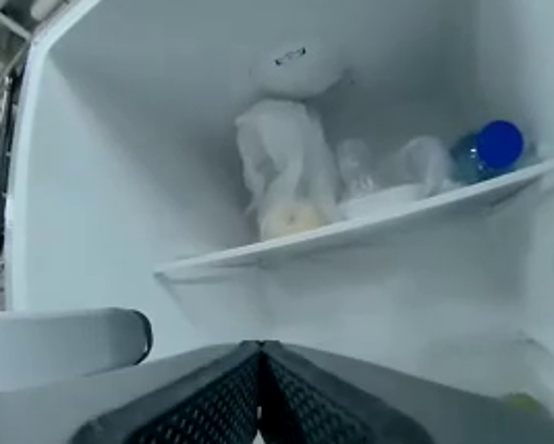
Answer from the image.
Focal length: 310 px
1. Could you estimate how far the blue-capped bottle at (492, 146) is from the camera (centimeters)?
Maybe 24.1 centimeters.
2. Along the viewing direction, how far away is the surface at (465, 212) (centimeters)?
I'd say 45.2 centimeters.
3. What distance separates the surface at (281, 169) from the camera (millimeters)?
391 millimeters or so.
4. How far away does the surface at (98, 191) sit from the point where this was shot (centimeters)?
About 28.9 centimeters from the camera.
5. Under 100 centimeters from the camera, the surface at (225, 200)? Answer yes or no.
Yes.
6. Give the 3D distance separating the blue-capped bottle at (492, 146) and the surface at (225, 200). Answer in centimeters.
Roughly 38.6 centimeters in a straight line.
